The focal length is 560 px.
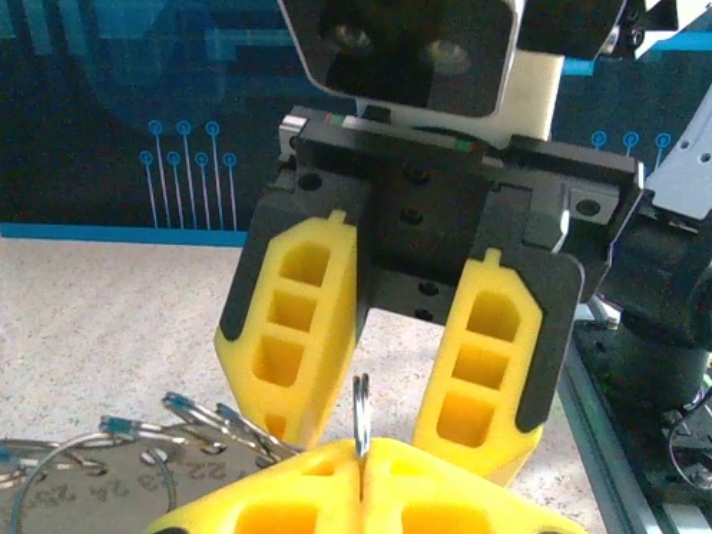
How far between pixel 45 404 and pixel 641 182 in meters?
0.433

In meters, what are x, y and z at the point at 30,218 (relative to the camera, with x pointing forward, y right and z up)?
(0.763, -0.450, 0.067)

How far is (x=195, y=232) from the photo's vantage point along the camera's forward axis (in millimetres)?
742

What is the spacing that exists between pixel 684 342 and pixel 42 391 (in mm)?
468

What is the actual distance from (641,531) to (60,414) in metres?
0.396

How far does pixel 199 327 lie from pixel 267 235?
0.404 metres

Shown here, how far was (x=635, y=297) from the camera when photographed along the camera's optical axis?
361mm

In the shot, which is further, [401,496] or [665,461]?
[665,461]

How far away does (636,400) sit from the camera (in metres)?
0.398

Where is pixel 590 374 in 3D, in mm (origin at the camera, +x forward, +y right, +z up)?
(443, 187, -86)

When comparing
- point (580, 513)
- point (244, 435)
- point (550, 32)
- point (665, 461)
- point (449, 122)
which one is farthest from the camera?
point (665, 461)

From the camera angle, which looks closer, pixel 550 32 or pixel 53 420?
pixel 550 32

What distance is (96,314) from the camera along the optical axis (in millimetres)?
536

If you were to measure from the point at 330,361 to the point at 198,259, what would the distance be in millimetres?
539

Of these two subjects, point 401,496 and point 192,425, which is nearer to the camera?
point 401,496

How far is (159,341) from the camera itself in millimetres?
494

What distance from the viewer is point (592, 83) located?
61.9cm

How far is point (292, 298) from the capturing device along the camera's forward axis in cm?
13.1

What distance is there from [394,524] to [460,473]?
1.6 cm

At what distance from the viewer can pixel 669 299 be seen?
34.2 centimetres

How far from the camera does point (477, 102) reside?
0.114 meters

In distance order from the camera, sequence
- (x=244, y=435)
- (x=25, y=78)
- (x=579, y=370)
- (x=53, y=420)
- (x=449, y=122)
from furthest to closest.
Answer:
(x=25, y=78)
(x=579, y=370)
(x=53, y=420)
(x=449, y=122)
(x=244, y=435)

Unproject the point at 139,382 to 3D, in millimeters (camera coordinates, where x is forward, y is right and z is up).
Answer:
(442, -172, -92)
